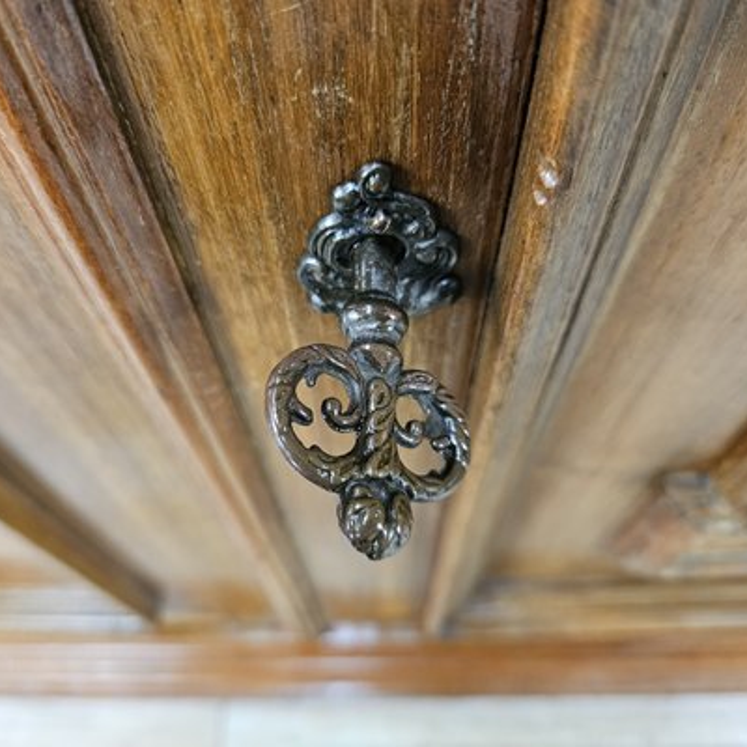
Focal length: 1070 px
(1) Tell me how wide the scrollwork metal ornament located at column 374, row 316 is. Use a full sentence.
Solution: A gripper closing on the scrollwork metal ornament located at column 374, row 316 needs an opening of about 1.3 inches.
